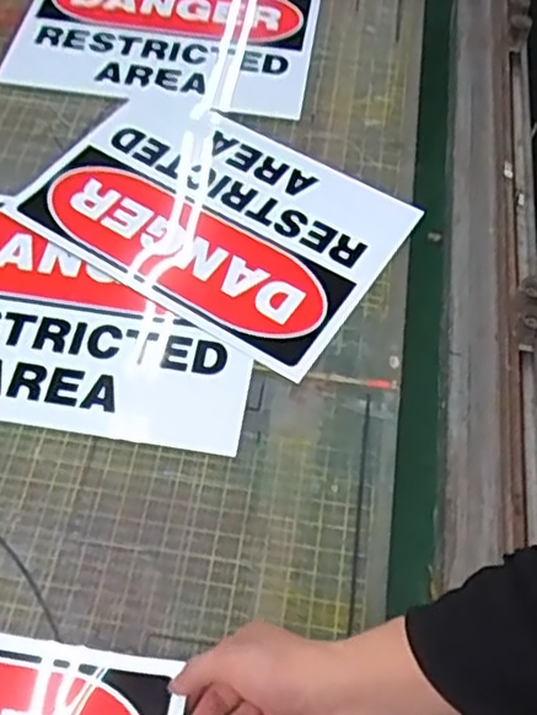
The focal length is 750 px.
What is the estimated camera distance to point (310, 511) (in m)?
0.608

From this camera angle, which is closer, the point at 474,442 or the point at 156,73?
the point at 474,442

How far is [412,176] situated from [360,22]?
0.269 metres

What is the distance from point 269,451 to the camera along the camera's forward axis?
0.637 metres

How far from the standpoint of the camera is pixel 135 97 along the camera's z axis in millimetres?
871

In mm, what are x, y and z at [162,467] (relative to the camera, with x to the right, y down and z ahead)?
(-88, 92, 624)

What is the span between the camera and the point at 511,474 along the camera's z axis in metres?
0.607

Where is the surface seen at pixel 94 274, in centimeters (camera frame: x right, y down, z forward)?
(-16.9, -8.0, 72.9)

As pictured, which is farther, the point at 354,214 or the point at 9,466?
the point at 354,214

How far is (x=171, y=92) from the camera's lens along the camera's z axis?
0.880 meters

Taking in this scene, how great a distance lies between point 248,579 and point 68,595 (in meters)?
0.137

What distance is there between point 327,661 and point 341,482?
19.0cm

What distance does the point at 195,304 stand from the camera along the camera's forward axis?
0.712 metres

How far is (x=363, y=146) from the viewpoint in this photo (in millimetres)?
838

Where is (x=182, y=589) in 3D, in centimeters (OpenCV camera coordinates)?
(-6.6, 17.7, 57.0)

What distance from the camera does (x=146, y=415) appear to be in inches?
25.61

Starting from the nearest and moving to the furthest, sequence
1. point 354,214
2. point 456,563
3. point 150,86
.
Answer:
point 456,563 → point 354,214 → point 150,86

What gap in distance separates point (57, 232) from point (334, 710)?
20.41 inches

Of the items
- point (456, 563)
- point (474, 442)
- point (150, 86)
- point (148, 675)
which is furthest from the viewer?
point (150, 86)

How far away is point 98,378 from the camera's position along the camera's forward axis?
667 mm

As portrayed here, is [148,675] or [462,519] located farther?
[462,519]

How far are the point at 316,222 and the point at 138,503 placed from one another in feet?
1.126

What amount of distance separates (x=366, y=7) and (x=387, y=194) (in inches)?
12.83
